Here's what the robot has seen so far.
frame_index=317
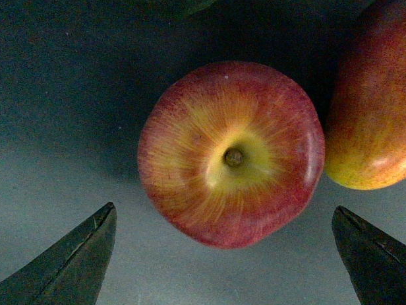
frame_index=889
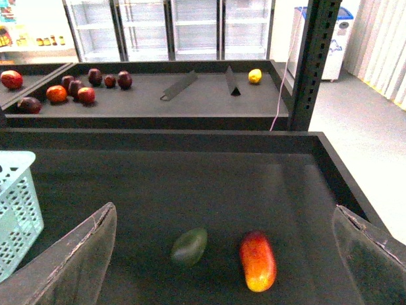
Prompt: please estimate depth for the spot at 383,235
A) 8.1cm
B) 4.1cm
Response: A) 8.1cm

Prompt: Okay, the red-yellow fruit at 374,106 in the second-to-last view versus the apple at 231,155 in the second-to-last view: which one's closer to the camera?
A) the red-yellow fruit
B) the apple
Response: B) the apple

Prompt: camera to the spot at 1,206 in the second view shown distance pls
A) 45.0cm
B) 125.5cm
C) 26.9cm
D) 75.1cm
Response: A) 45.0cm

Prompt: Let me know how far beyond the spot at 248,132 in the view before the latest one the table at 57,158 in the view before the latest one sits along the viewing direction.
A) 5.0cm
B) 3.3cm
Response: A) 5.0cm

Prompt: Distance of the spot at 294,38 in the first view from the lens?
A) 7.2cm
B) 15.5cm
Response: B) 15.5cm

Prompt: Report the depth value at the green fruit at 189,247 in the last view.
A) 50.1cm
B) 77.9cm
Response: A) 50.1cm

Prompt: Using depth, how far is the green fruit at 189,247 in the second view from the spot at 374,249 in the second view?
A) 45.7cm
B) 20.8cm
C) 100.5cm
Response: A) 45.7cm

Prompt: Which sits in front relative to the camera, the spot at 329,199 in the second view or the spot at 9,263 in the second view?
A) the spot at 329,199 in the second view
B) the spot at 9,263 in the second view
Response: B) the spot at 9,263 in the second view

